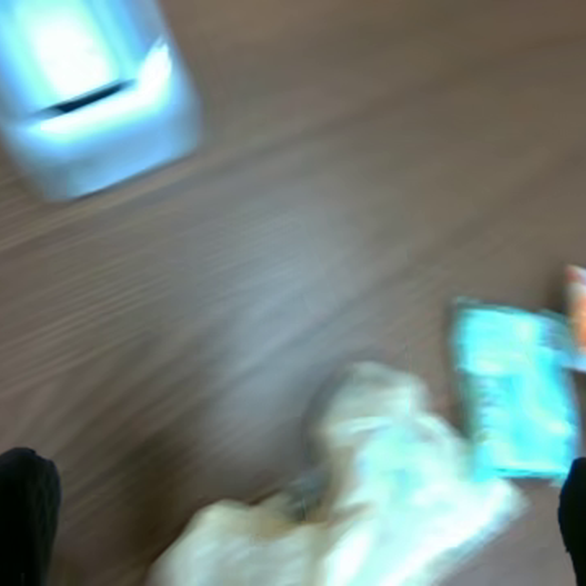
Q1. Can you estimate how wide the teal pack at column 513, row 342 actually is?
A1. 0.072 m

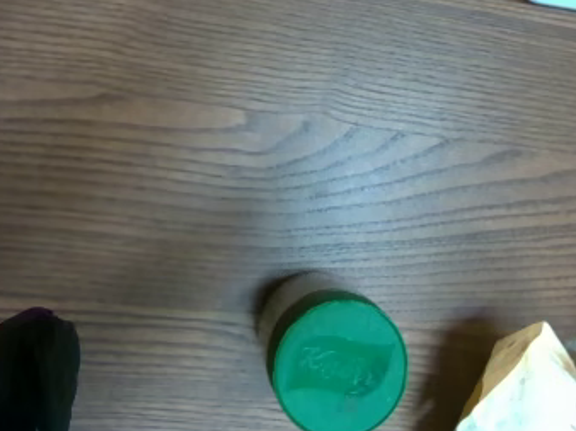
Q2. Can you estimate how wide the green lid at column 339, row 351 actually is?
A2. 0.063 m

